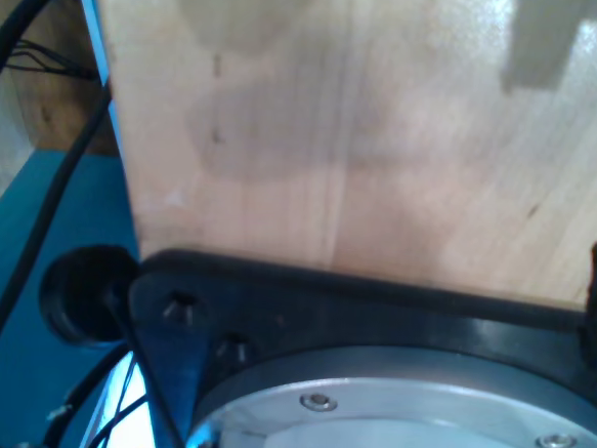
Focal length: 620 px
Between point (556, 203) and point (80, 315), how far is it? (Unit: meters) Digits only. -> 0.104
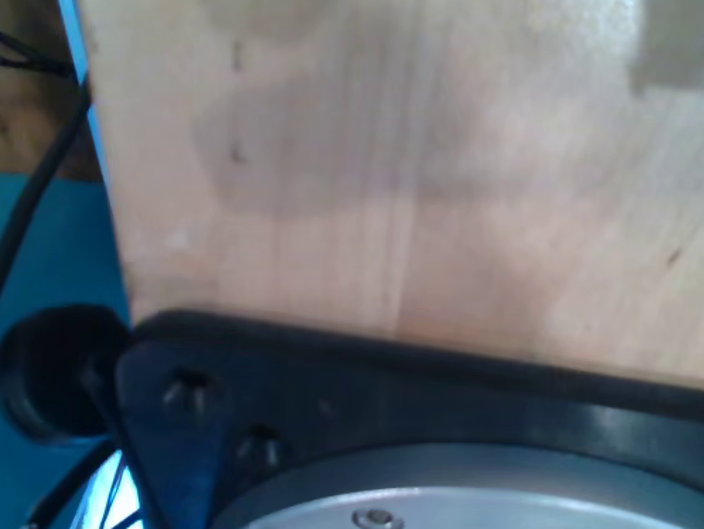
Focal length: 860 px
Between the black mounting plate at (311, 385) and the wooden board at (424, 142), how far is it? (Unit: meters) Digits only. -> 0.046
